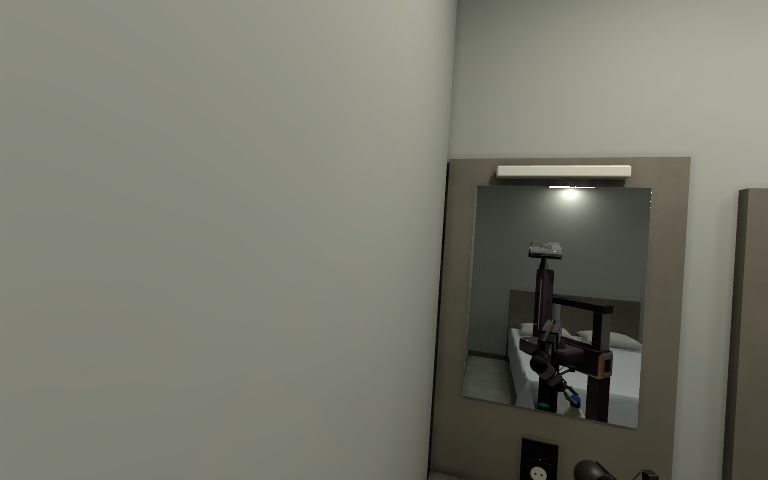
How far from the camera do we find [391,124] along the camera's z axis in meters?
0.551

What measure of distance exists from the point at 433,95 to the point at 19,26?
89.8 cm

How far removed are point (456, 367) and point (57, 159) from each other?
1.281 m

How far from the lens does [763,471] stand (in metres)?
0.966

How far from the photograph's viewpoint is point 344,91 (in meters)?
0.371

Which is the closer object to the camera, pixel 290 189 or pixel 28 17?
pixel 28 17

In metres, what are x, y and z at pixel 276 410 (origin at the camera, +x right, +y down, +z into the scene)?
(-0.090, 0.143, 0.282)

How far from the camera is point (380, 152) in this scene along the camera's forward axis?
0.505m

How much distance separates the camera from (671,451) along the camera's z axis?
3.436 ft

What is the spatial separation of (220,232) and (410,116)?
547mm

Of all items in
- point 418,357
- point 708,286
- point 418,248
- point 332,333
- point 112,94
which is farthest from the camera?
point 708,286

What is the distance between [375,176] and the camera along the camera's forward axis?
1.607 feet

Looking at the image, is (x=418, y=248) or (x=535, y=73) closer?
(x=418, y=248)

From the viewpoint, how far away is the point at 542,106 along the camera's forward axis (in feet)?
3.921

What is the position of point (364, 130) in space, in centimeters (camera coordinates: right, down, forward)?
(-2.5, -14.2, 43.7)

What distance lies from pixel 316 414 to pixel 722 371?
4.326 feet

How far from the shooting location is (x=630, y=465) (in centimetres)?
107.7

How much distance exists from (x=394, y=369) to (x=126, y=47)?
2.109ft

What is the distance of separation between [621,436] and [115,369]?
1412 millimetres

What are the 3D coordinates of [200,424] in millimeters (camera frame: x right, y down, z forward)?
(-111, 112, 204)

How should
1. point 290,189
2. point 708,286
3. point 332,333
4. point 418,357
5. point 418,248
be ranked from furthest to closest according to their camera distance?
1. point 708,286
2. point 418,357
3. point 418,248
4. point 332,333
5. point 290,189

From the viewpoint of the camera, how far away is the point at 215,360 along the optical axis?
213 millimetres

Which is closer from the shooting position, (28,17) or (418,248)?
(28,17)
